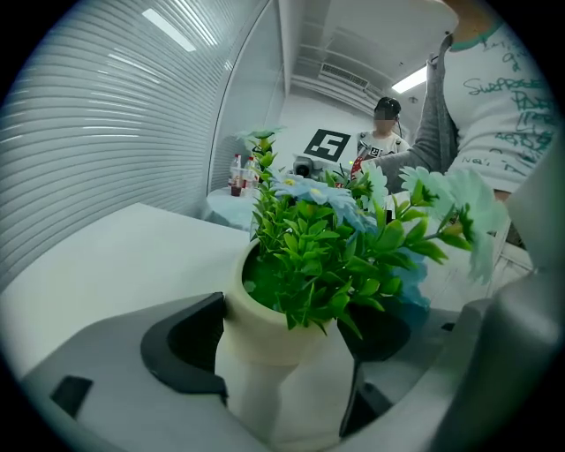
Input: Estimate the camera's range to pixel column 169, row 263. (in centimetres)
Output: 16.2 cm.
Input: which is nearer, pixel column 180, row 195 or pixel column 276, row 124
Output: Pixel column 180, row 195.
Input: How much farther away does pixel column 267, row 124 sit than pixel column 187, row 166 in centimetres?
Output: 111.3 cm.
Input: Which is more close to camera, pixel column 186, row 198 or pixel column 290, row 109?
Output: Pixel column 186, row 198.
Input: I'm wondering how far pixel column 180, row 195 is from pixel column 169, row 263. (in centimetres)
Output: 55.3 cm.
